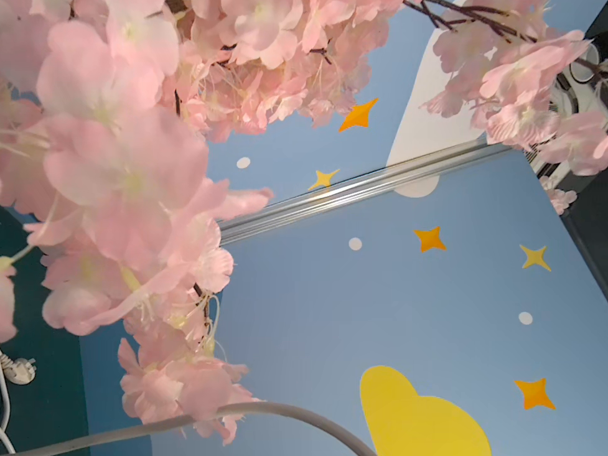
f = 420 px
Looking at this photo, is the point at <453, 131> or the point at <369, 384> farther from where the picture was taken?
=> The point at <453, 131>.
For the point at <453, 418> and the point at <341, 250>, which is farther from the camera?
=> The point at <341, 250>.
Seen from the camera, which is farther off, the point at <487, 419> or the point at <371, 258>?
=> The point at <371, 258>.
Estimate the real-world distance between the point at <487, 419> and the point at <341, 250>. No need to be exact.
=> Approximately 36 centimeters.
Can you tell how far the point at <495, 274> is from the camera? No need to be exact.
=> Approximately 86 centimeters.
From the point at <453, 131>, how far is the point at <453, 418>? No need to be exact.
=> Approximately 48 centimeters.
